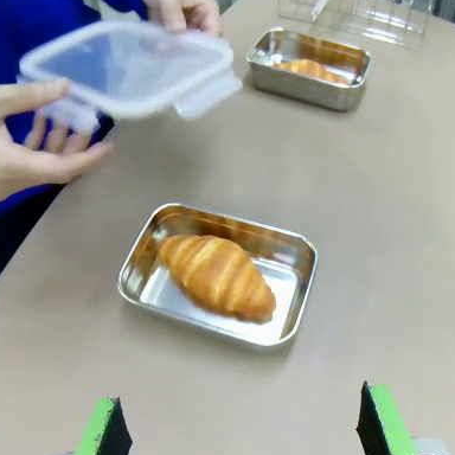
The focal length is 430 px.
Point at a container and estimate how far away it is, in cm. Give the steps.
Pixel: (284, 255)
Opposite edges: (135, 242), (305, 302)
Apparent size = √((305 - 135)² + (302 - 242)²) = 180 px
Physical size ≈ 19.1 cm
Distance from the camera = focal length · physical size / apparent size = 430 · 19.1 / 180 = 45.6 cm
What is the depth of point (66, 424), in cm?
40.2
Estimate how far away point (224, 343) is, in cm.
44.3
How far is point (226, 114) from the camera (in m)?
0.61
